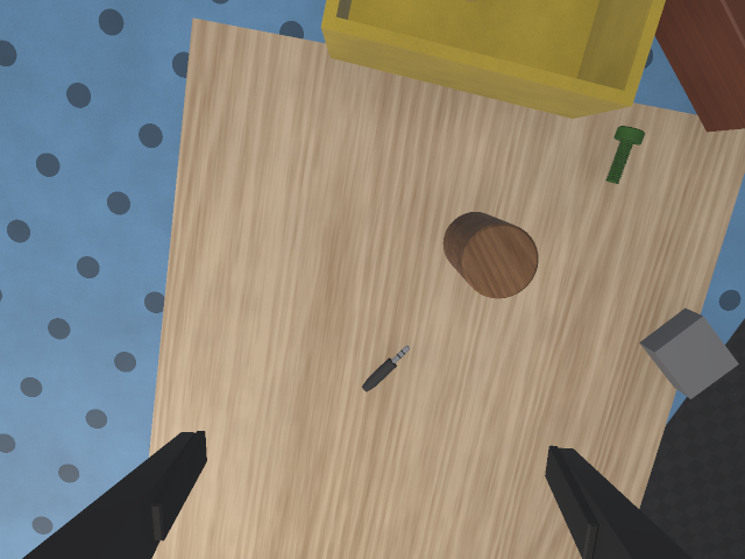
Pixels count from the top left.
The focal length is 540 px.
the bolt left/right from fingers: right by 137 mm
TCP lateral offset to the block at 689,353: right by 186 mm
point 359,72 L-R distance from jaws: left by 14 mm
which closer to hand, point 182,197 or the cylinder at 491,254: the cylinder at 491,254
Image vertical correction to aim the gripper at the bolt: up
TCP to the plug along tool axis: 174 mm
